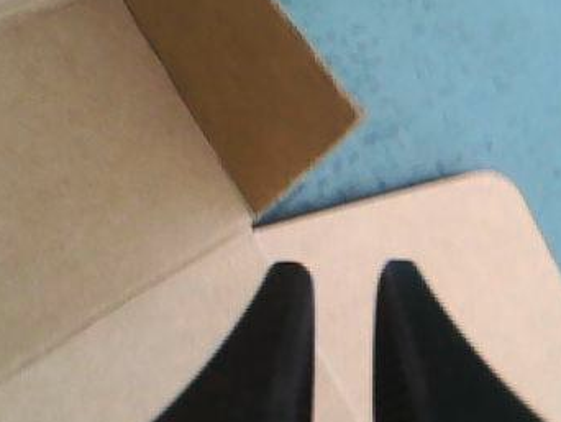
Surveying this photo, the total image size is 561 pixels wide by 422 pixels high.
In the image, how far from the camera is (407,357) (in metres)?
0.093

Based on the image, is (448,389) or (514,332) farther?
(514,332)

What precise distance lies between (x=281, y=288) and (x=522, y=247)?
233mm

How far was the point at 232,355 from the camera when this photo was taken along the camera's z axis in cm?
9.4

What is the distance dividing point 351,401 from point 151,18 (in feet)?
0.498

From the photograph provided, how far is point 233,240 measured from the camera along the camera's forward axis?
284 millimetres

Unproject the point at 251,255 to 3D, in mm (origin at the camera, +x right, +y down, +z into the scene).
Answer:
(-10, 15, 287)

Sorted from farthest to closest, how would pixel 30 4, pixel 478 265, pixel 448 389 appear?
pixel 478 265 > pixel 30 4 > pixel 448 389

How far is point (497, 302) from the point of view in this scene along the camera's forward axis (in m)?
0.319

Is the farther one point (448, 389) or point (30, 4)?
point (30, 4)

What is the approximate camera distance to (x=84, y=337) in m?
0.271

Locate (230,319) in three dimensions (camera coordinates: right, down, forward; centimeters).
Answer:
(-1.7, 3.6, 28.5)

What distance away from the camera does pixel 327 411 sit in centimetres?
29.9

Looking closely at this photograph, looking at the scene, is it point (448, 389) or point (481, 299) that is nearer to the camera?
point (448, 389)

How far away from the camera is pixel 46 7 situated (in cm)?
26.2

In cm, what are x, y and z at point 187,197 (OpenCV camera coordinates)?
(-3.1, -0.5, 27.8)

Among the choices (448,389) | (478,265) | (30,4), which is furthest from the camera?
(478,265)

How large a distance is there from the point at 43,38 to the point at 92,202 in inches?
2.17

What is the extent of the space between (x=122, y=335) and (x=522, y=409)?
20.7cm

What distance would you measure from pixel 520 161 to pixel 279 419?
0.261 m

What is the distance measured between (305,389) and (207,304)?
180 mm

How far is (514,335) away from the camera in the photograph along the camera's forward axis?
1.055 ft

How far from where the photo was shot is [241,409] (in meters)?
0.083
